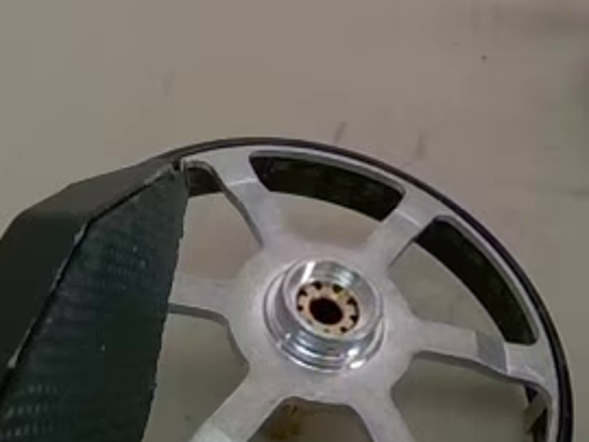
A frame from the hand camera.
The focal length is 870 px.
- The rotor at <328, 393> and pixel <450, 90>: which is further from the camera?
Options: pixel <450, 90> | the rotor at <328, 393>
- pixel <450, 90>
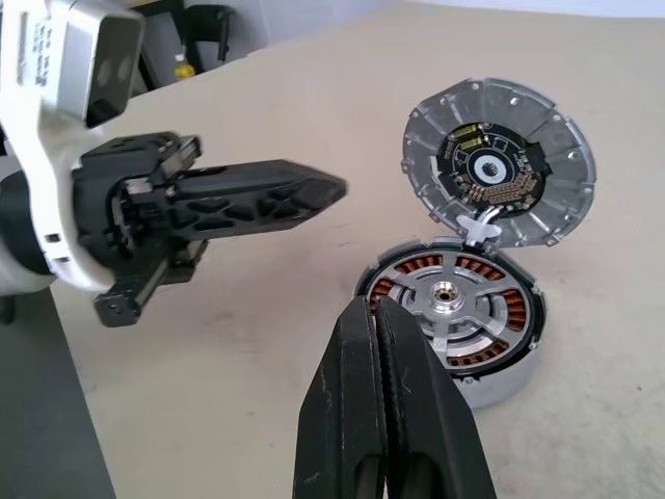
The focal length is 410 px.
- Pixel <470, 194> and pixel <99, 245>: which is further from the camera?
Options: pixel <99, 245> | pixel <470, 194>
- pixel <470, 194>
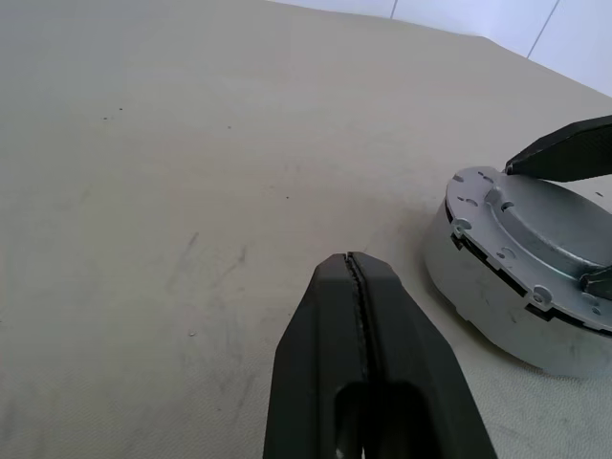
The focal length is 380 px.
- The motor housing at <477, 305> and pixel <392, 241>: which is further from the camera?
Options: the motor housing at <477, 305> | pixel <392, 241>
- pixel <392, 241>
